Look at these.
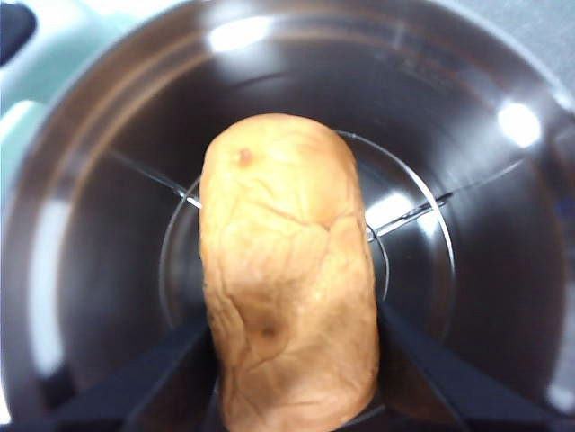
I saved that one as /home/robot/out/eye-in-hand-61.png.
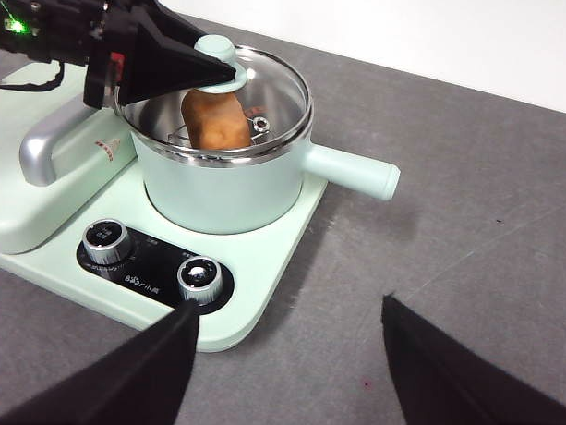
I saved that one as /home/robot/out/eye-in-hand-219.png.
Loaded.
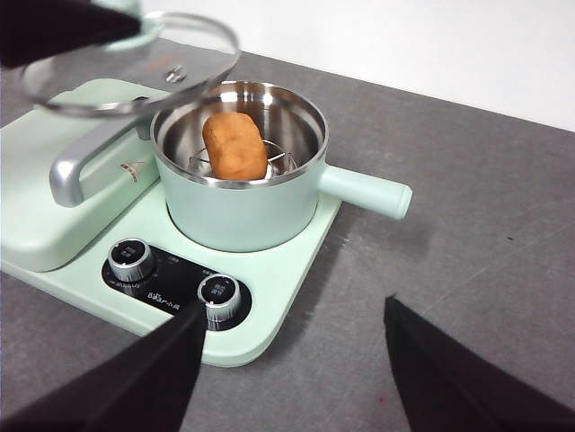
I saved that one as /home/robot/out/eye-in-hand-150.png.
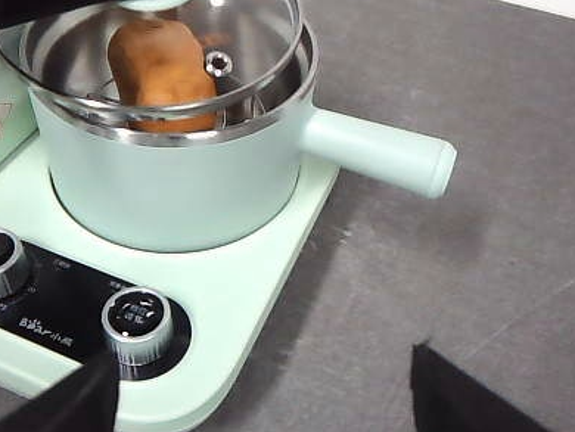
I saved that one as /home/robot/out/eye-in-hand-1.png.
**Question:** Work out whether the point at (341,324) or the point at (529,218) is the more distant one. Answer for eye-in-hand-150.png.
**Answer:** the point at (529,218)

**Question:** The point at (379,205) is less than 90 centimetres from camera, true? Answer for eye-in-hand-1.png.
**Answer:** yes

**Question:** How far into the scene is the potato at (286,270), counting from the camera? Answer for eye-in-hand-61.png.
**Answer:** 9.5 centimetres

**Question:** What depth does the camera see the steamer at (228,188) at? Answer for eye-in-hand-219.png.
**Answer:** 33.5 centimetres

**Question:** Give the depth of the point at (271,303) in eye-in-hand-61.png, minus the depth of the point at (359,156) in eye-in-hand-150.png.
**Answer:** -49.4 centimetres

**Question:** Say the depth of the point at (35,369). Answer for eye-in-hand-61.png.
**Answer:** 10.3 centimetres

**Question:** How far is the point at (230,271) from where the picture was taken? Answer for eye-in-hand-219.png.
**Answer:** 35.1 centimetres

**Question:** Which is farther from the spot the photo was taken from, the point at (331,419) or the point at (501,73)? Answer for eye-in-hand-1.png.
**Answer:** the point at (501,73)

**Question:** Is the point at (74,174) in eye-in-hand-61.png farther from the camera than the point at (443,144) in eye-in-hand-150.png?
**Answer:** no

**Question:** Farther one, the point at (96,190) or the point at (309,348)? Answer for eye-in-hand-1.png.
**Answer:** the point at (309,348)

